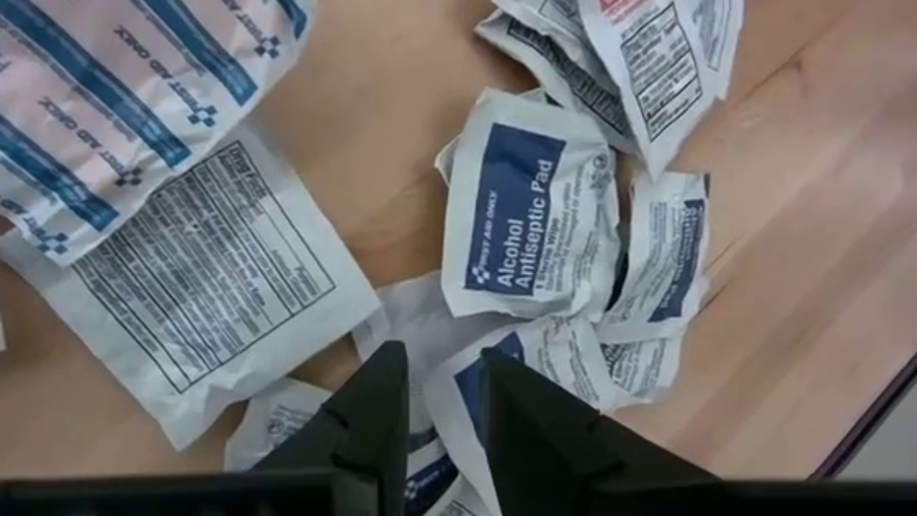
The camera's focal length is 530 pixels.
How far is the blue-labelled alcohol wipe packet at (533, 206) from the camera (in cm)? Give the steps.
Physical span ≈ 5.0 cm
Endpoints: (525, 316), (542, 103)
Apparent span = √((542 − 525)² + (316 − 103)²) = 214 px
Distance = focal length × physical span / apparent span = 530 × 5.0 / 214 = 12.4 cm
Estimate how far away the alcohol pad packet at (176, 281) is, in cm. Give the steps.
Physical span ≈ 4.9 cm
Endpoints: (87, 345), (306, 191)
Apparent span = √((306 − 87)² + (345 − 191)²) = 268 px
Distance = focal length × physical span / apparent span = 530 × 4.9 / 268 = 9.7 cm
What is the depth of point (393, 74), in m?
0.108
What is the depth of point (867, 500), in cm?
3.6
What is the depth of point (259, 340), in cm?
10.7
